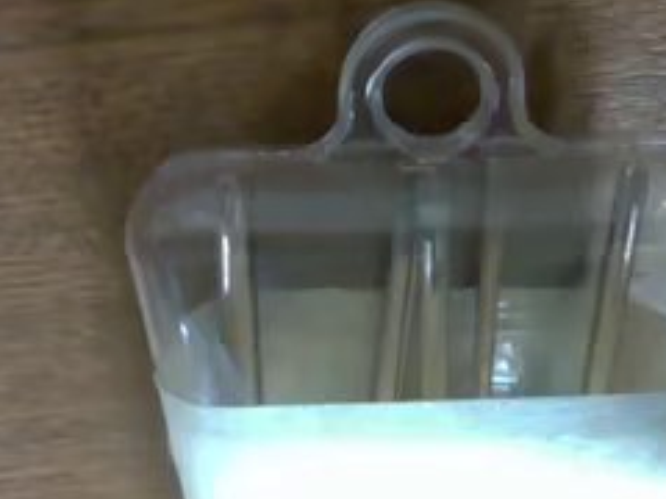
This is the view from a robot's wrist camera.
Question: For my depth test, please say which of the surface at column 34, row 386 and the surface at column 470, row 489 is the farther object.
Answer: the surface at column 34, row 386

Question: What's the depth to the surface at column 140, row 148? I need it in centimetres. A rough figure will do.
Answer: 13 cm

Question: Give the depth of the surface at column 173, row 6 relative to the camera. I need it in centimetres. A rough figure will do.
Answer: 12 cm

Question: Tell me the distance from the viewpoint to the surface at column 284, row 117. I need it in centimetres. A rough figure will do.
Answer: 13 cm

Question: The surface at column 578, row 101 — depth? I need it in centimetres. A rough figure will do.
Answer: 13 cm

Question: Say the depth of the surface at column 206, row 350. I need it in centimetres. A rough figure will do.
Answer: 11 cm

